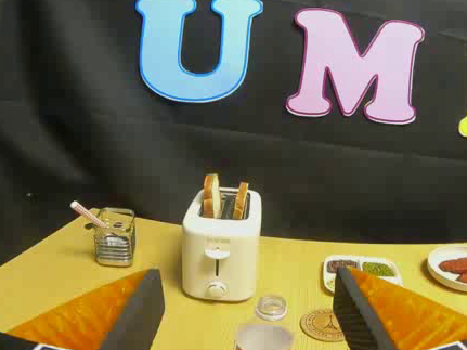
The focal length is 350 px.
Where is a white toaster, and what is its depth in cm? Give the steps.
Pixel: (221, 245)
Edges: (183, 243), (258, 246)
Apparent span = √((258 − 183)² + (246 − 243)²) = 75 px
Real span ≈ 11.3 cm
Depth = focal length × real span / apparent span = 350 × 11.3 / 75 = 52.7 cm
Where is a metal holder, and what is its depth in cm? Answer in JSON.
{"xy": [116, 235], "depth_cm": 58.2}
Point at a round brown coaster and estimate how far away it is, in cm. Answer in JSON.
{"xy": [323, 324], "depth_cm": 47.6}
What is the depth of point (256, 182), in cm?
87.8
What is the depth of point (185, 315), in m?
0.480
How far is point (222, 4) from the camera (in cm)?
81.9
